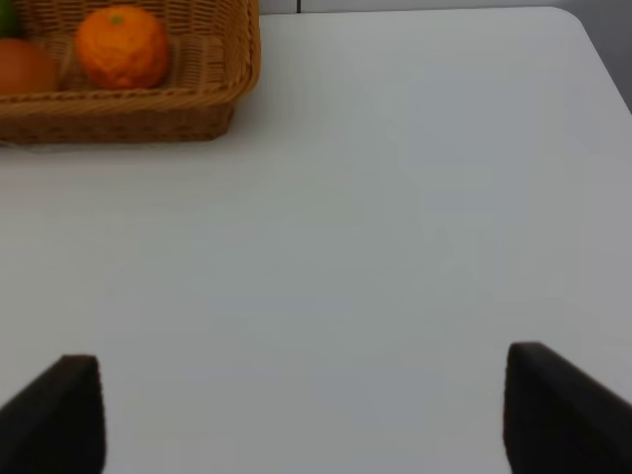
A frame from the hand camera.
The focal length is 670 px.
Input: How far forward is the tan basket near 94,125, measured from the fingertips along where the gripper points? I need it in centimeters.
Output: Something like 41.1 centimeters.
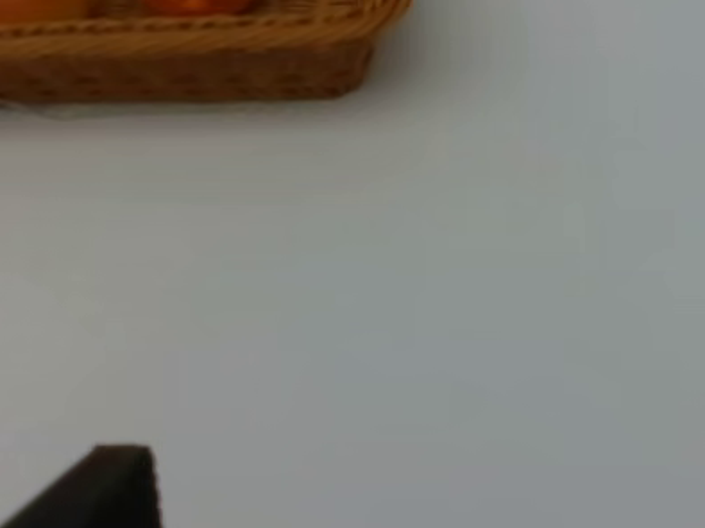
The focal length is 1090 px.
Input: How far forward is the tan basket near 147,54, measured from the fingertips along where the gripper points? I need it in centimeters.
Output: Something like 38.2 centimeters.
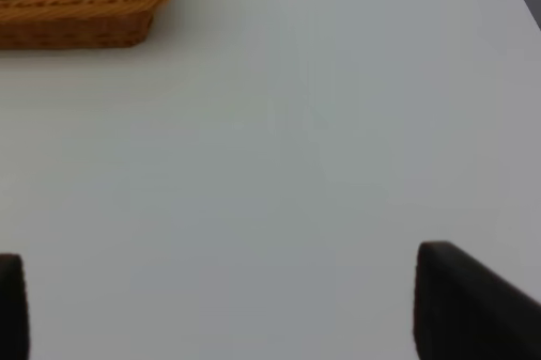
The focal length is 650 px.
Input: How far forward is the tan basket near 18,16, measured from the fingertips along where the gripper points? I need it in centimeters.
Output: Something like 38.1 centimeters.
